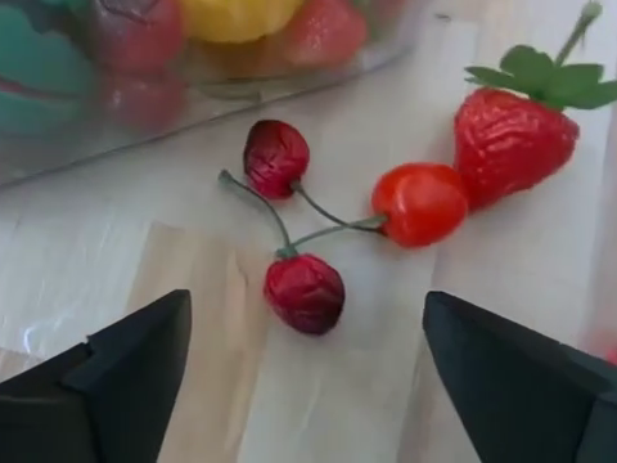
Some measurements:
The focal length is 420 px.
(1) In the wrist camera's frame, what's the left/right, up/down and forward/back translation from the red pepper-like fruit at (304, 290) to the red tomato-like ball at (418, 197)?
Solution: Right: 31 mm; up: 24 mm; forward: 1 mm
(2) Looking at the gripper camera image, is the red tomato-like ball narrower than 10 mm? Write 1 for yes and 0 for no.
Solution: 0
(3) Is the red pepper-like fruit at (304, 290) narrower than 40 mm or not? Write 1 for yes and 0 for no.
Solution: 1
